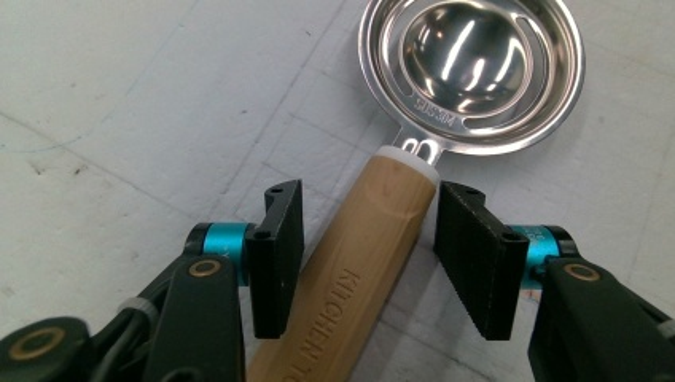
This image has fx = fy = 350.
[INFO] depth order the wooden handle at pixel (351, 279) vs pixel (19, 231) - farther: pixel (19, 231)
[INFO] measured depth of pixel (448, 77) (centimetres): 11.8
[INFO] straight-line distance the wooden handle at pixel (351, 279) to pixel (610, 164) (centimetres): 9.9
